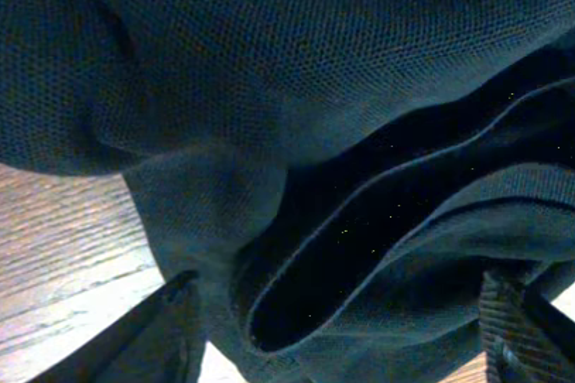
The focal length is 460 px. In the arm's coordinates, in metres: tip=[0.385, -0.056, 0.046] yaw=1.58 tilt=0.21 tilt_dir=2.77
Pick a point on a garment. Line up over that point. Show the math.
Garment: pixel (416, 81)
Spot straight below the gripper: (335, 237)
Gap right in the picture ≈ 0.013 m
Gap up in the picture ≈ 0.044 m
Picture right, in the arm's axes = (cos(yaw), sin(yaw)) = (cos(1.58), sin(1.58)) = (-0.009, 1.000)
Picture up, in the arm's axes = (-sin(yaw), cos(yaw)) = (-1.000, -0.009)
Move = gap right * picture right + gap up * picture up = 0.013 * (-0.009, 1.000) + 0.044 * (-1.000, -0.009) = (-0.044, 0.013) m
New position = tip + move = (0.385, -0.056) + (-0.044, 0.013) = (0.341, -0.043) m
Distance to move = sqrt((-0.044)^2 + 0.013^2) = 0.046 m
Lined up already (within 0.02 m)? 0.046 >= 0.02, so no
